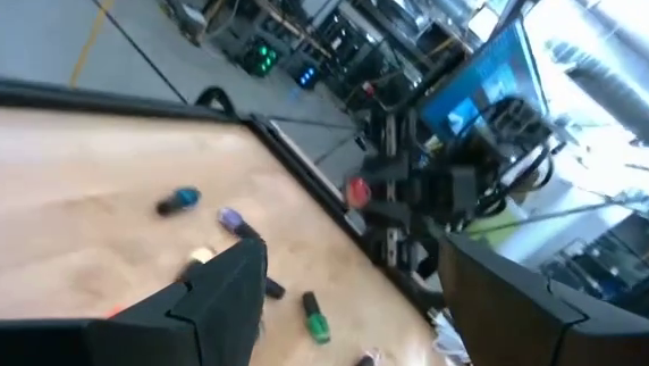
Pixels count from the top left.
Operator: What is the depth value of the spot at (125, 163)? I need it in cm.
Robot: 40.3
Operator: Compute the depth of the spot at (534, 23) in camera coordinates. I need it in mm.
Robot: 4212
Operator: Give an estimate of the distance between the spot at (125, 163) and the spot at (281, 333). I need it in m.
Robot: 0.254
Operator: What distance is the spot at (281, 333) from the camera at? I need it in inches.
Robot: 15.3
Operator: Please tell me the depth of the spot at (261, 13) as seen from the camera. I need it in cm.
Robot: 504.2
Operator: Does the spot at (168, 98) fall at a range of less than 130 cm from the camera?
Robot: No.
